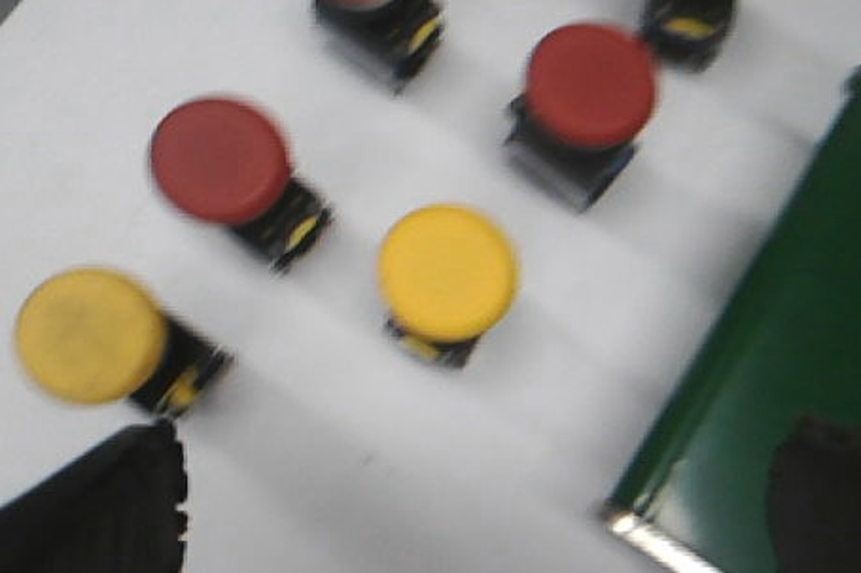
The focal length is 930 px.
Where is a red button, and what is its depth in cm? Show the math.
Location: (591, 76)
Opposite edges: (527, 86), (655, 86)
Size in the image = 655 - 527 = 128 px
True size ~ 3.6 cm
Depth = focal length * true size / size in the image = 930 * 3.6 / 128 = 26.2 cm
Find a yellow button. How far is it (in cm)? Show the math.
Location: (91, 331)
Opposite edges: (41, 286), (140, 385)
Size in the image = sqrt((140 - 41)**2 + (385 - 286)**2) = 140 px
True size ~ 3.7 cm
Depth = focal length * true size / size in the image = 930 * 3.7 / 140 = 24.6 cm
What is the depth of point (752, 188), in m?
0.332
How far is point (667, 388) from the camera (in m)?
0.316
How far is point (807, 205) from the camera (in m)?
0.262
